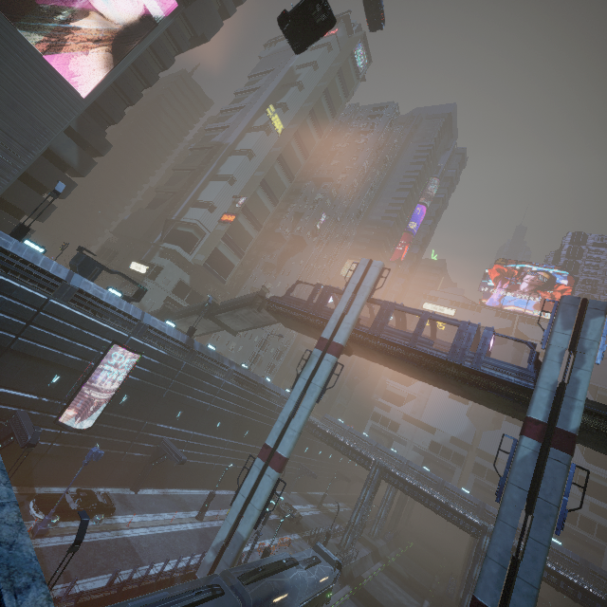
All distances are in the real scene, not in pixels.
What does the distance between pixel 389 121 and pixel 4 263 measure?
258 feet

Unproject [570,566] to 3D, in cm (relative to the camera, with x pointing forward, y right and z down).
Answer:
(3994, 3513, 3463)

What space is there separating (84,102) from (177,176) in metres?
35.2

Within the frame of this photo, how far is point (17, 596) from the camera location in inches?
80.3

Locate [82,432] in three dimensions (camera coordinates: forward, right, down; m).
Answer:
(21.92, -15.93, 9.28)

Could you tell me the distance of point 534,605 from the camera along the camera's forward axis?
43.9 ft

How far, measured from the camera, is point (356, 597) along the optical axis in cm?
3281

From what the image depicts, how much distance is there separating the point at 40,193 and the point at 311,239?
44543 millimetres

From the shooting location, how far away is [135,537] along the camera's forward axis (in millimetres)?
22109

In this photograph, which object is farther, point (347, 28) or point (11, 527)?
point (347, 28)

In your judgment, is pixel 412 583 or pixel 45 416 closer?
pixel 45 416

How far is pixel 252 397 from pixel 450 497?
122 feet

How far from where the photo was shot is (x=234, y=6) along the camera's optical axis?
38.1 metres

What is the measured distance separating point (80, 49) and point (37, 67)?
75.0 feet

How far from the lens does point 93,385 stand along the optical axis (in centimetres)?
2311

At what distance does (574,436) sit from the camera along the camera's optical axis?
605 inches

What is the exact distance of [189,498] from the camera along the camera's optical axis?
1243 inches

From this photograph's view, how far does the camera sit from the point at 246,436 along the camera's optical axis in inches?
1533

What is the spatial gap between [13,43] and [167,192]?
35.8 meters

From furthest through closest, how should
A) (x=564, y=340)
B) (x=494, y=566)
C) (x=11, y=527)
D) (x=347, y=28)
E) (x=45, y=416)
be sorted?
(x=347, y=28)
(x=45, y=416)
(x=564, y=340)
(x=494, y=566)
(x=11, y=527)

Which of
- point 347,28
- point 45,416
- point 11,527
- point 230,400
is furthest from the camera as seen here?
point 347,28

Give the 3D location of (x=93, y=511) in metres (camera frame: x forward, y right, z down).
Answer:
(21.20, -14.68, 14.54)

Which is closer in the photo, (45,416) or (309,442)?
(45,416)
